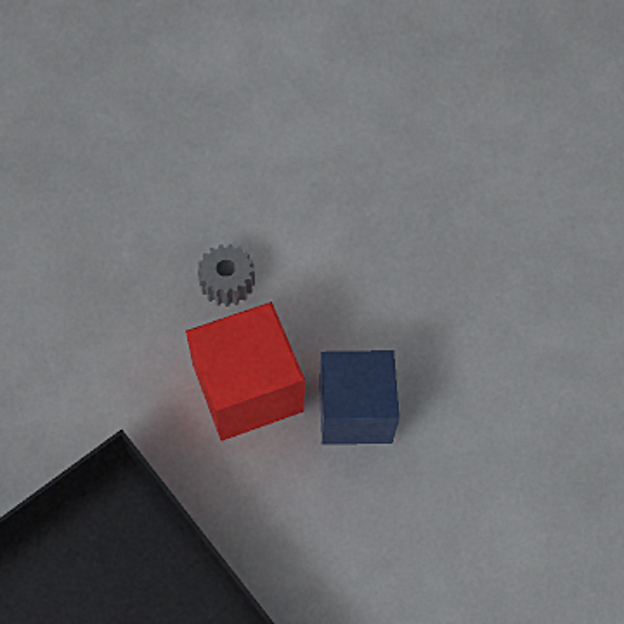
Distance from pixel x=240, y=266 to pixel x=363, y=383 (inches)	3
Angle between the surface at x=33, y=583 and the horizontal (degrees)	0
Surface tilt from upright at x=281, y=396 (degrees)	1
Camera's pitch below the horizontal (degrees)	62
